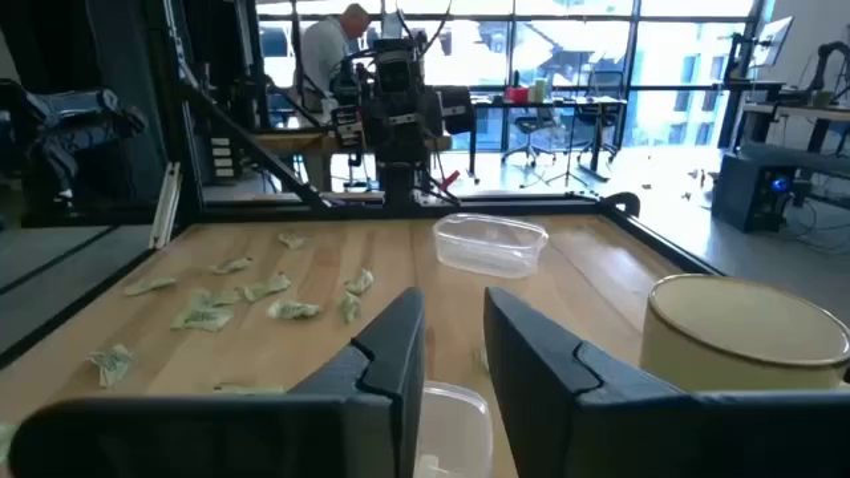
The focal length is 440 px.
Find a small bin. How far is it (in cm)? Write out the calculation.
Location: (488, 244)
Opposite edges: (434, 235), (538, 253)
Size in pixels = √((538 − 434)² + (253 − 235)²) = 106 px
Physical size ≈ 13.5 cm
Depth = focal length × physical size ÷ size in pixels = 440 × 13.5 ÷ 106 = 56.0 cm
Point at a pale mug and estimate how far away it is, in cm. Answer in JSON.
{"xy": [736, 336], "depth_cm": 22.0}
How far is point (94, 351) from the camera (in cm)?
40.3
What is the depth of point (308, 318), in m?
0.462
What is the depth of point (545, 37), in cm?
426.4
